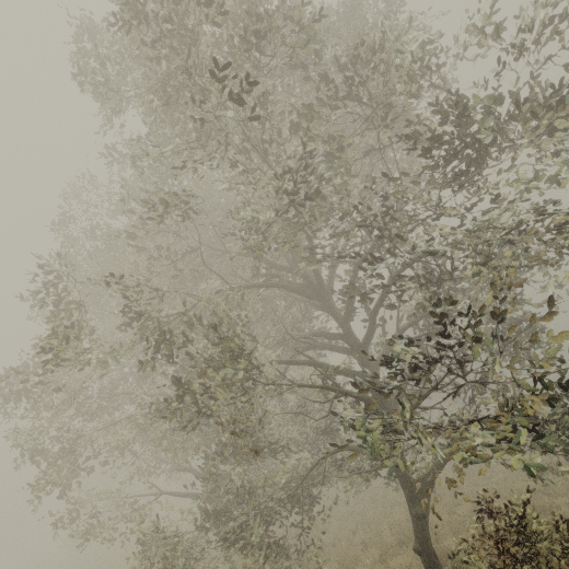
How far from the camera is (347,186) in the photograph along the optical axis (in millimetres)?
7937

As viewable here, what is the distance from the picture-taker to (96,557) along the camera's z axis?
29727 millimetres

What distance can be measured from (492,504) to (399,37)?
778 cm

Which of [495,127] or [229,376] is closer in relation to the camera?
[495,127]

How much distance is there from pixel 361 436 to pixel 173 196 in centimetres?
553

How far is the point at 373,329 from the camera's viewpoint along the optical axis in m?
9.59

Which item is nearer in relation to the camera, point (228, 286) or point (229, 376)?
point (229, 376)

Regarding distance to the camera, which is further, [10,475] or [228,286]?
[10,475]

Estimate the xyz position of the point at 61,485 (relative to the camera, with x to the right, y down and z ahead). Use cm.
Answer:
(-779, 701, 1198)

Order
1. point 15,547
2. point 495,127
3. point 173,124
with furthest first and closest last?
1. point 15,547
2. point 173,124
3. point 495,127

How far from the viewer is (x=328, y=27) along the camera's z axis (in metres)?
7.73

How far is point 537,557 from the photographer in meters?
5.62

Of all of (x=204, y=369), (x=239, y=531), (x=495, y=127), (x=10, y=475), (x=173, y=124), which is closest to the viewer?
(x=495, y=127)

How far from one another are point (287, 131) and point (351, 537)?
622 inches

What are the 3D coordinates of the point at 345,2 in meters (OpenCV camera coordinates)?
(1.95, -9.14, 11.48)

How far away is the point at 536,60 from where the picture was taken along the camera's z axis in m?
5.97

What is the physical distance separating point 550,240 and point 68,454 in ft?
49.6

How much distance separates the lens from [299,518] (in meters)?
19.6

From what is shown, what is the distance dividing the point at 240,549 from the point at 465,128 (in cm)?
1094

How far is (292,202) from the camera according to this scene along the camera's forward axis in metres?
6.51

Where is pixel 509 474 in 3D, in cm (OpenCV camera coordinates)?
(907, 769, 1434)

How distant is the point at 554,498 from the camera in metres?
11.2
